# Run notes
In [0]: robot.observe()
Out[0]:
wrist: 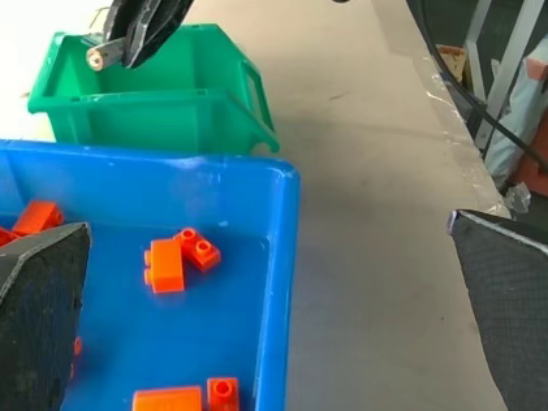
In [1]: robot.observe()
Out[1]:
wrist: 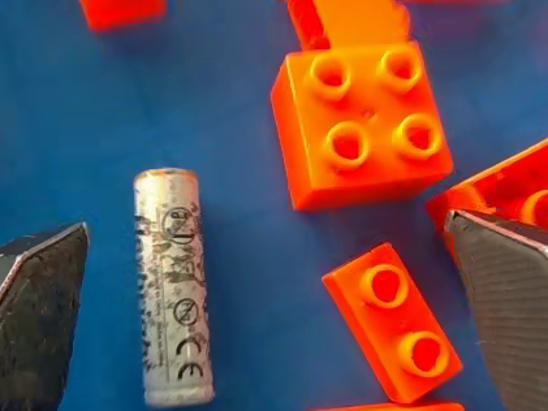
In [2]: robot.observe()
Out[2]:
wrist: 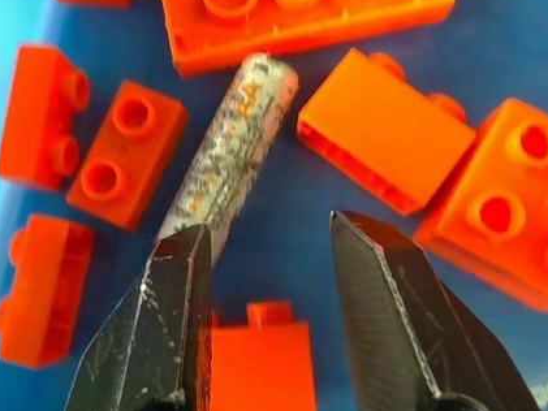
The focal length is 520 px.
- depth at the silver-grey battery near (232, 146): 11 centimetres
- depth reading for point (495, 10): 12 centimetres
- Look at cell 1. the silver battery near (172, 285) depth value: 10 centimetres
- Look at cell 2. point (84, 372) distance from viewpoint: 6 centimetres
